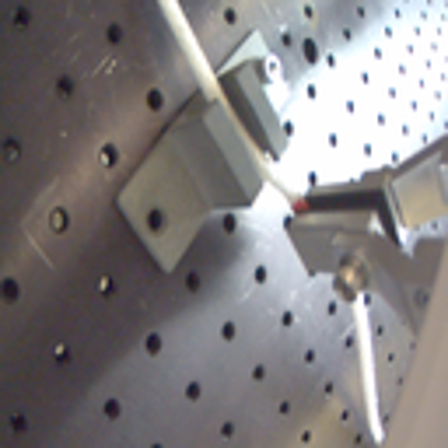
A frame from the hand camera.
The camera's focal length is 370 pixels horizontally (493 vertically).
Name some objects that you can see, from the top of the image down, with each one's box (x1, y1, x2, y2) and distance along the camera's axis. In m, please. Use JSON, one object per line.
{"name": "gray metal bracket", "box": [217, 32, 287, 161], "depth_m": 0.124}
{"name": "metal clamp block", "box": [119, 98, 262, 273], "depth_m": 0.131}

